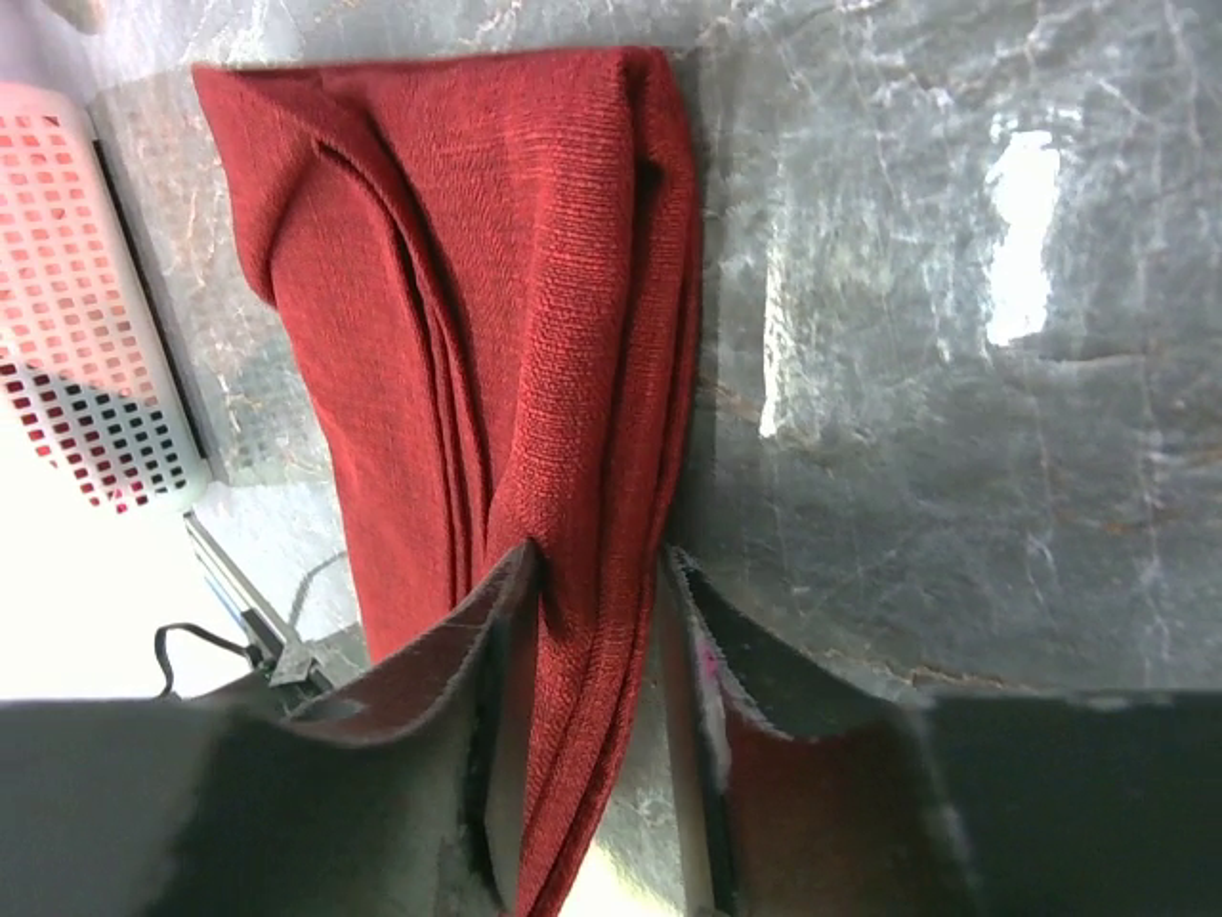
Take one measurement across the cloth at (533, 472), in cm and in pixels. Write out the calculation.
Real span ≈ 16.2 cm
Endpoints: (431, 63), (612, 786)
Span in the image = √((612 - 431)² + (786 - 63)²) = 745 px
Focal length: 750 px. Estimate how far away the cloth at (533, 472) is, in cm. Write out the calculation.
Depth = focal length × real span / span in the image = 750 × 16.2 / 745 = 16.3 cm
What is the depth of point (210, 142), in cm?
30.3
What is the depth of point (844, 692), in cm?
7.8
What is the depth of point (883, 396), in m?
0.11
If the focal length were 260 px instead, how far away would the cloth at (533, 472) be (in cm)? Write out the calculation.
Depth = focal length × real span / span in the image = 260 × 16.2 / 745 = 5.7 cm
